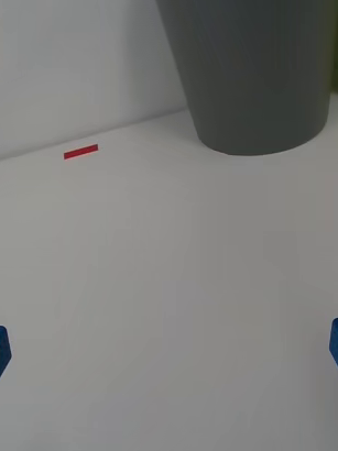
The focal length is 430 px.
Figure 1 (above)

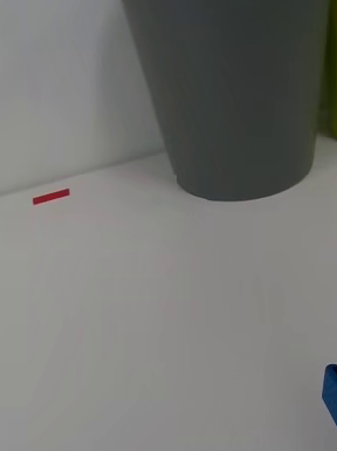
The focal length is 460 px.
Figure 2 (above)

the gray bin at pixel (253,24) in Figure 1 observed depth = 37 cm
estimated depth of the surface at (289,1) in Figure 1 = 36 cm
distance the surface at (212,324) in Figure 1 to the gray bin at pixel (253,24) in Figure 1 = 26 cm
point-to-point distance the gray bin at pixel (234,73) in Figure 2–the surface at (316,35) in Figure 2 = 8 cm
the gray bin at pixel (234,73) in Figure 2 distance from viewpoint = 40 cm
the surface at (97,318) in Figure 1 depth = 33 cm
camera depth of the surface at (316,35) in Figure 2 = 41 cm
